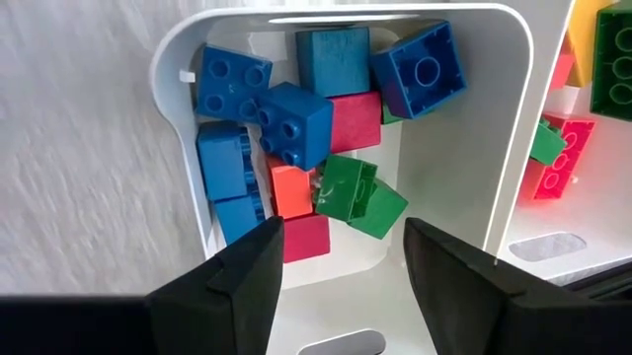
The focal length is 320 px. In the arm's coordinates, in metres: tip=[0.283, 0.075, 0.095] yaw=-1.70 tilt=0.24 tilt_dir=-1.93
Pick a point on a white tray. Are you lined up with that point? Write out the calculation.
White tray: pixel (434, 148)
Going straight down, the gripper lands at: (311, 169)
Offset right in the picture ≈ 0.075 m
Offset up in the picture ≈ 0.002 m
Picture right, in the arm's axes = (cos(yaw), sin(yaw)) = (cos(-1.70), sin(-1.70)) = (-0.129, -0.992)
Picture up, in the arm's axes = (-sin(yaw), cos(yaw)) = (0.992, -0.129)
Move = offset right × picture right + offset up × picture up = 0.075 × (-0.129, -0.992) + 0.002 × (0.992, -0.129) = (-0.008, -0.075) m
Goal = tip + move = (0.283, 0.075) + (-0.008, -0.075) = (0.275, 0.000) m
Length of the move = √((-0.008)² + (-0.075)²) = 0.075 m
Lined up (within 0.02 m)? 0.075 ≥ 0.02, so no
